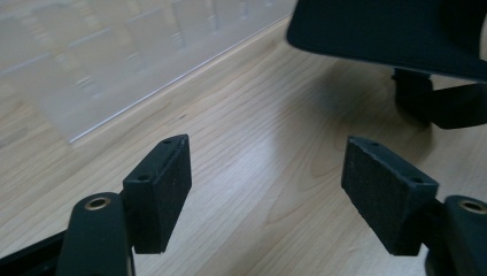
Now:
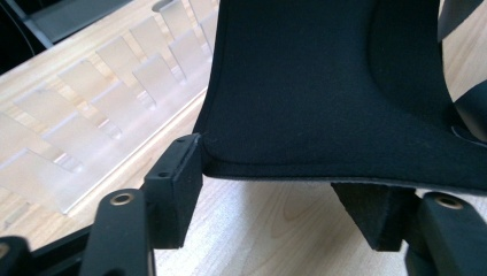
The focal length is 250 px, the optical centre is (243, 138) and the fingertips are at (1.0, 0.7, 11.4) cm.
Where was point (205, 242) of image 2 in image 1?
[228, 187]
